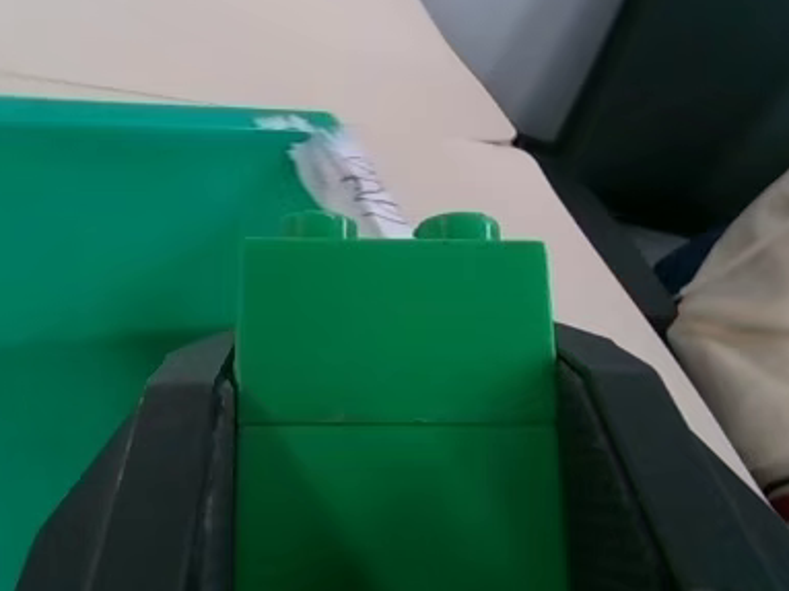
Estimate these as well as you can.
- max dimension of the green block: 0.03 metres
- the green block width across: 0.02 metres
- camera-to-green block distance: 0.08 metres
